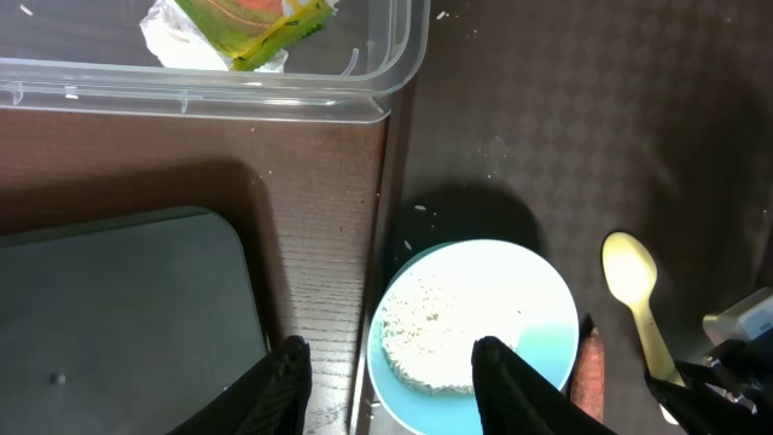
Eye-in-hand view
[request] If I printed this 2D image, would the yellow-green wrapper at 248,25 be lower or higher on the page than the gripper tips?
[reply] In the 2D image, the yellow-green wrapper at 248,25 appears higher than the gripper tips.
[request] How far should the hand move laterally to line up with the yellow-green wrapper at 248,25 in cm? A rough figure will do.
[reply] 6 cm to the left, roughly.
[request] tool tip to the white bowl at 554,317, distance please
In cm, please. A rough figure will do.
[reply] Looks like 17 cm.
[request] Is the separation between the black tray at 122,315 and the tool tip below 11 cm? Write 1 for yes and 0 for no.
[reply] 0
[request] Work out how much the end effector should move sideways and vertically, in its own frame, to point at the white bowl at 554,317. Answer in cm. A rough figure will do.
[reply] It's 10 cm to the right and 8 cm down.
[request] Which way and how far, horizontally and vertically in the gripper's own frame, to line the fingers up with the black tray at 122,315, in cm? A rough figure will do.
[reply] The in-plane displacement from the gripper axis to the black tray at 122,315 amounts to 16 cm to the left and 8 cm down.
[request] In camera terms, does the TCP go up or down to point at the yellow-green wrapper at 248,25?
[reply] The gripper should go up.
